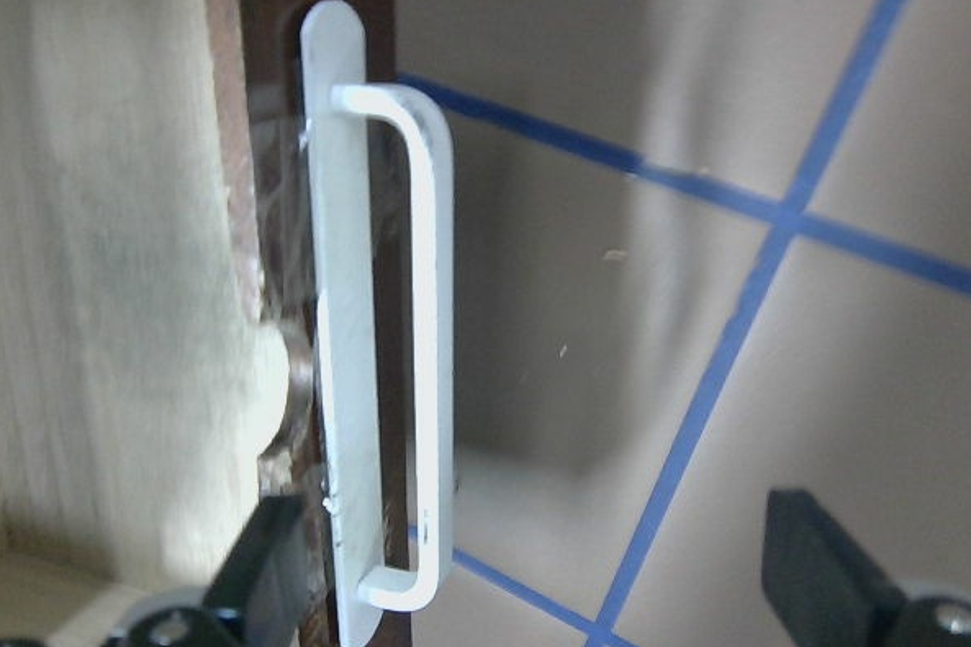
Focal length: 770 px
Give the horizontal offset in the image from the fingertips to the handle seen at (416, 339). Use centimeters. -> Estimate: 3.0 centimetres left.
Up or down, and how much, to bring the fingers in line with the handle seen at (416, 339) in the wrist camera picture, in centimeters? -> Just 2.0 centimetres up.
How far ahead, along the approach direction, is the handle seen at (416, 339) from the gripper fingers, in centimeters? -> Roughly 6.5 centimetres.
